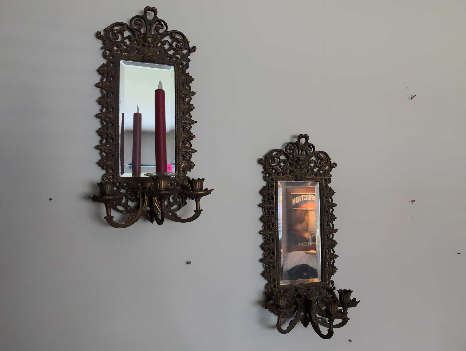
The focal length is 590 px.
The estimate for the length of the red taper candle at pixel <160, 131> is 17.3 centimeters.
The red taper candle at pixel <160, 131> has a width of 2.0 centimeters.
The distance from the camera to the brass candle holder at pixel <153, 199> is 115.5 centimeters.
